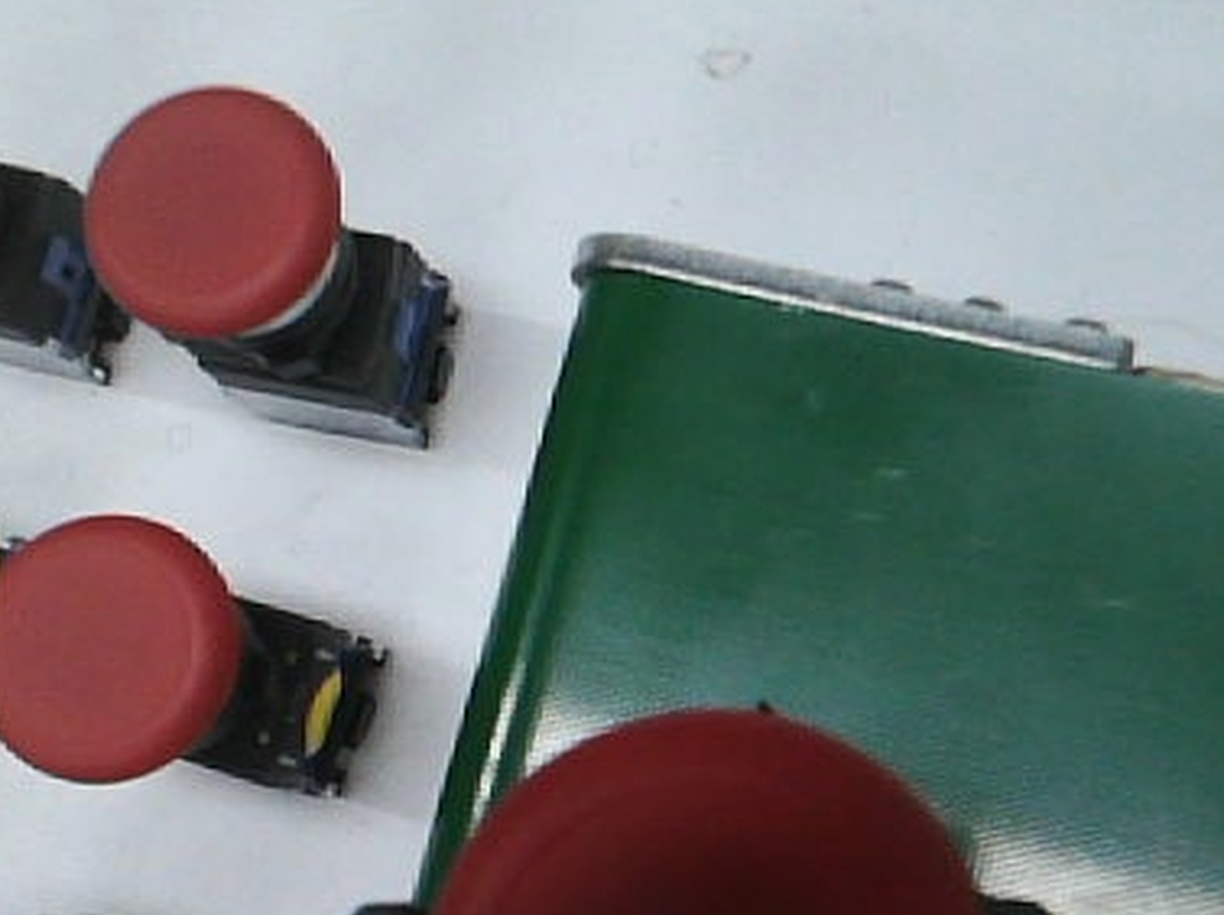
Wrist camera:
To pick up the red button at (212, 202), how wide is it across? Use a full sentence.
The red button at (212, 202) is approximately 3.7 cm in width.
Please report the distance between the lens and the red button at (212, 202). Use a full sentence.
The camera is separated from the red button at (212, 202) by 23.1 cm.
